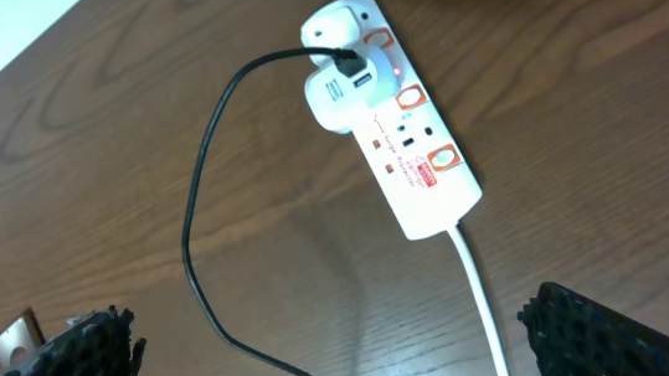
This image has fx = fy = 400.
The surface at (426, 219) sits 31.0 centimetres from the camera.
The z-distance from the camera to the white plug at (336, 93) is 29.8 centimetres.
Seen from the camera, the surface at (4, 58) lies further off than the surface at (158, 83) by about 7.3 centimetres.
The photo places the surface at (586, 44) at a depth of 30.2 centimetres.
